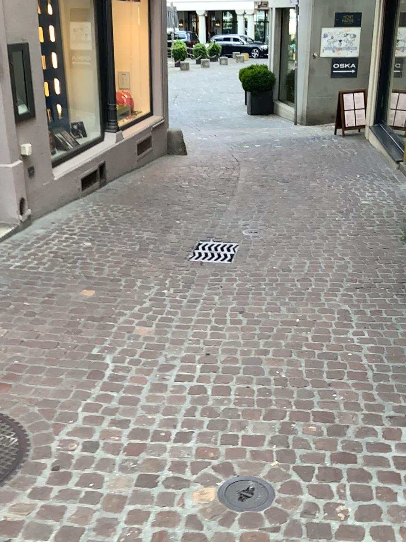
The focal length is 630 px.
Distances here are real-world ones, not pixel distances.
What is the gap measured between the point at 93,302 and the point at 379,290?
1.98 m

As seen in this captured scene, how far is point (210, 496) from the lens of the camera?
2362mm

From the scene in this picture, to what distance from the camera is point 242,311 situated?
165 inches

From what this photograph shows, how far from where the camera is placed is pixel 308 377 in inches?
129

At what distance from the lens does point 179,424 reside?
2867mm

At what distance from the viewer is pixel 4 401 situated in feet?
10.0

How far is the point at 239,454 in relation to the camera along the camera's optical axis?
103 inches

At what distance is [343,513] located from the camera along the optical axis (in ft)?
7.30

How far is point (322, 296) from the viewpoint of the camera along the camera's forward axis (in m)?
4.37

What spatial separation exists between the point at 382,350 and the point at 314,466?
1214 millimetres

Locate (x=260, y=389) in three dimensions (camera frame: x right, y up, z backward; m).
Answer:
(0.29, -0.59, -3.18)

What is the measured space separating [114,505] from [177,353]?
52.9 inches

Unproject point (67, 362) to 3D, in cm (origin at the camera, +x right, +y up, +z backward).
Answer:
(-74, -50, -346)

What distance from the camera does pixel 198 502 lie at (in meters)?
2.33

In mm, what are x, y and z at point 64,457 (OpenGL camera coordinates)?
(-575, -773, -2616)
